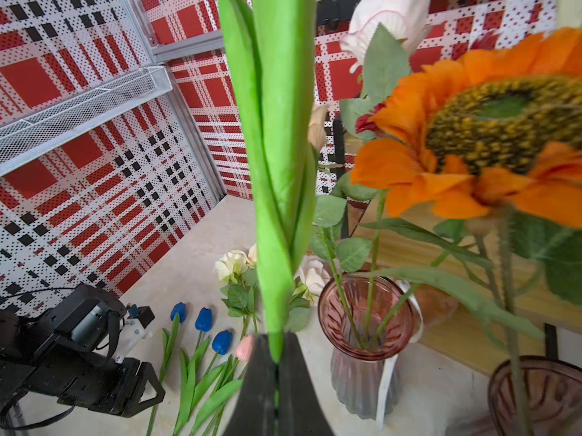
**Question:** How far back from the lens is the surface at <554, 402>?
**Answer:** 0.221 metres

**Question:** Could you check if the surface at <9, 371> is closer to the camera than 0.1 metres?
**Answer:** no

**Question:** ok so the surface at <237, 144> and the surface at <415, 29>, which one is further away from the camera in this shot
**Answer:** the surface at <237, 144>

**Question:** What's the spatial distance between the surface at <562, 237> and the surface at <237, 144>?
**Answer:** 0.734 metres

